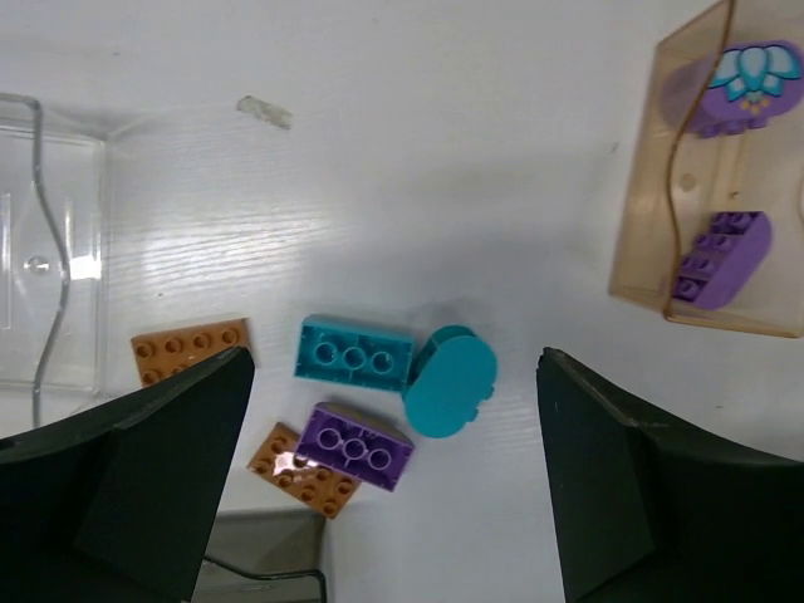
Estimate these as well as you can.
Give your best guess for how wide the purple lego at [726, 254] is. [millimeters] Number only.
37

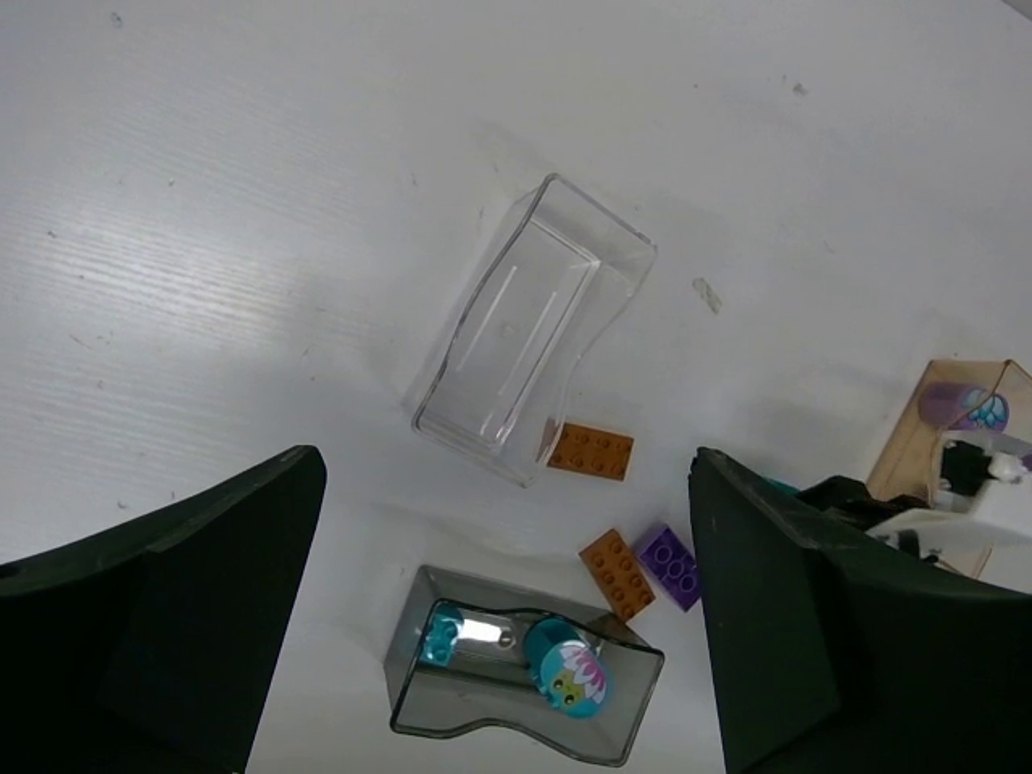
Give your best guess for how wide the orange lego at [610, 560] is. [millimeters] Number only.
31

